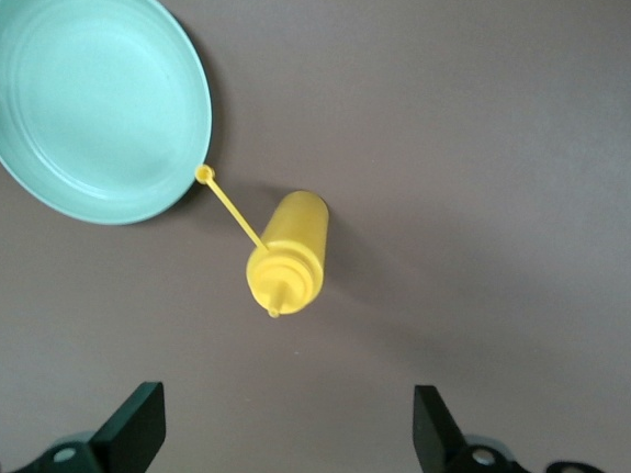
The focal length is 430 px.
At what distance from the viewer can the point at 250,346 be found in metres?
0.440

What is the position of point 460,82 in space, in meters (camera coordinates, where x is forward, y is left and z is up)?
(0.347, -0.119, 0.126)

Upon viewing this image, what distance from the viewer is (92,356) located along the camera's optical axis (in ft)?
1.500

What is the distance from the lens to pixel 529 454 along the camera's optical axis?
0.462 metres

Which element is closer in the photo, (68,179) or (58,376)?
(68,179)

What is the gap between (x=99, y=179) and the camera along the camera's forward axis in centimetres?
38.7

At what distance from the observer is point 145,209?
37.7 centimetres

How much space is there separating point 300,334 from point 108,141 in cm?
25.5

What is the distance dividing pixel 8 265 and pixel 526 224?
504mm

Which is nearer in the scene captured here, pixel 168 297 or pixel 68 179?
pixel 68 179

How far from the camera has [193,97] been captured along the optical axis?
354mm

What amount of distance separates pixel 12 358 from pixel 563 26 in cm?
62.1

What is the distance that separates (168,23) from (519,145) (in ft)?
0.990

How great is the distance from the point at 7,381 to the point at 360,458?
408 mm

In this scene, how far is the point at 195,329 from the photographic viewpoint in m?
0.438

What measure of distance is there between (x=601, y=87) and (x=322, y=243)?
0.264m

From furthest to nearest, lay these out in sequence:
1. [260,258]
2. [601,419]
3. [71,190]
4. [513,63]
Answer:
[601,419] > [71,190] > [513,63] > [260,258]

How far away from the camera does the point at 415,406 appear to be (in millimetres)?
144

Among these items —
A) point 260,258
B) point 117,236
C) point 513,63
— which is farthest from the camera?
point 117,236

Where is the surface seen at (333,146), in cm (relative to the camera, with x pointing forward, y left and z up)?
(36.9, -1.5, 7.8)

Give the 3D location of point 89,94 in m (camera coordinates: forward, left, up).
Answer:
(0.365, 0.194, 0.122)

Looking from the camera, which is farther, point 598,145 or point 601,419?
point 601,419

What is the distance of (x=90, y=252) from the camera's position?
41.8 centimetres
